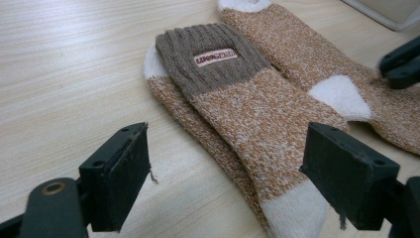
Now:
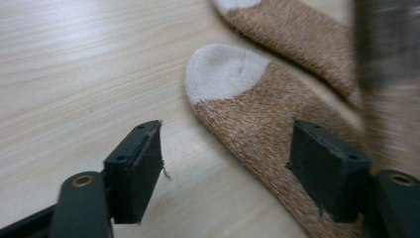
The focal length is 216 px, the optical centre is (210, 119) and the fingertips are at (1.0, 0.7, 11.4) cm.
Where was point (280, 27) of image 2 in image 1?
[265, 30]
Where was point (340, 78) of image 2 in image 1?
[299, 78]
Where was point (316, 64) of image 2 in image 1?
[282, 63]
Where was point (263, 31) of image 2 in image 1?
[247, 28]
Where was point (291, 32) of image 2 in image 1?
[273, 36]
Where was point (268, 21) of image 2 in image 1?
[257, 24]
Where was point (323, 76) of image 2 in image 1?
[286, 75]
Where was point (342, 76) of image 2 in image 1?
[301, 77]
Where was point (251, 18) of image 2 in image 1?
[240, 18]
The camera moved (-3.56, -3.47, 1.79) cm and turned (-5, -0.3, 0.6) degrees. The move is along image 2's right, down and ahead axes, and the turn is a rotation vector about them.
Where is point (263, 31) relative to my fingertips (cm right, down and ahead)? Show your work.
Match in image 1: (247, 28)
Lens distortion: small
Without the rotation = (247, 28) rotated by (5, 0.3, -0.6) degrees = (249, 4)
Shift in y = 4 - 31 = -27 px
Pixels from centre = 4 - 119 = -115 px
Depth = (focal length * move down - pixels from centre * move ahead) / shift = (216 * (-3.47) - (-115) * 1.79) / (-27) = (-749.52 - (-205.85)) / (-27) = -543.67 / (-27) = 20.1 cm
Right of the camera = (x - centre x) * depth / focal length = (263 - 210) * 20.1 / 216 = 4.9 cm
Down from the camera = (y - centre y) * depth / focal length = (31 - 119) * 20.1 / 216 = -8.2 cm
From the fingertips = (right, down, depth) - fingertips = (4.9, -8.2, 20.1) - (1.0, 0.7, 11.4) = (3.9, -8.9, 8.7) cm
Between the fingers? no
